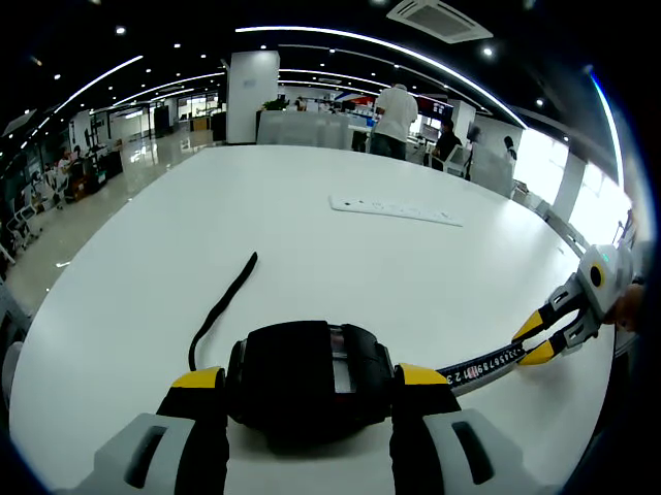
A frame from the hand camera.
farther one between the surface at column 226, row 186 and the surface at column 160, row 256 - The surface at column 226, row 186.
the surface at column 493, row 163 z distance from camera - 1.087 meters.
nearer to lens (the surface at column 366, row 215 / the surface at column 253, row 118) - The surface at column 366, row 215.
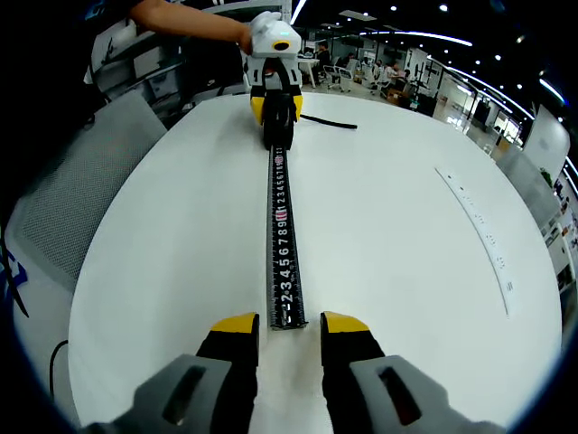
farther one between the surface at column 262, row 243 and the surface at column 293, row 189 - The surface at column 293, row 189.
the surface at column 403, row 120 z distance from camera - 0.447 meters.
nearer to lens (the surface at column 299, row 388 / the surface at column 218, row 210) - The surface at column 299, row 388.
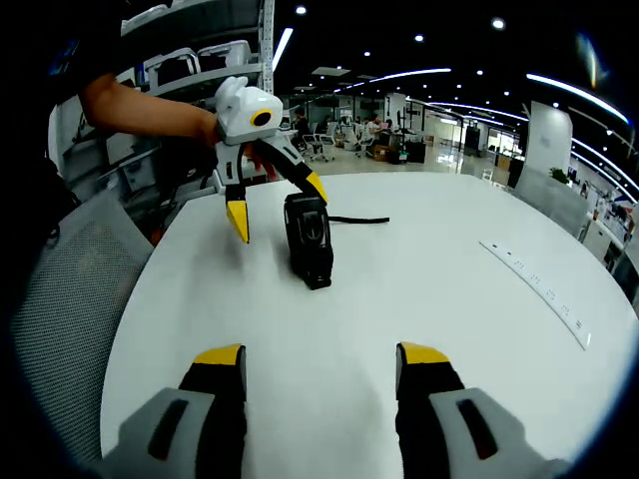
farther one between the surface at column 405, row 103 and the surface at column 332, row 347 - The surface at column 405, row 103.
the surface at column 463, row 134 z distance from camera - 4.593 meters.
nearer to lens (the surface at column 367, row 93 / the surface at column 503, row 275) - The surface at column 503, row 275.
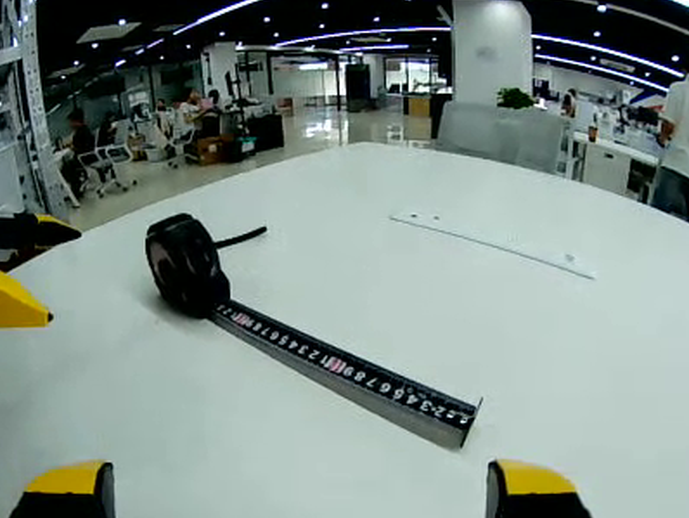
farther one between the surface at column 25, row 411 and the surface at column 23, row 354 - The surface at column 23, row 354.
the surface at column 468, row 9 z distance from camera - 4.320 meters.
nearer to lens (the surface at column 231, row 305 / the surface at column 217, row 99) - The surface at column 231, row 305.
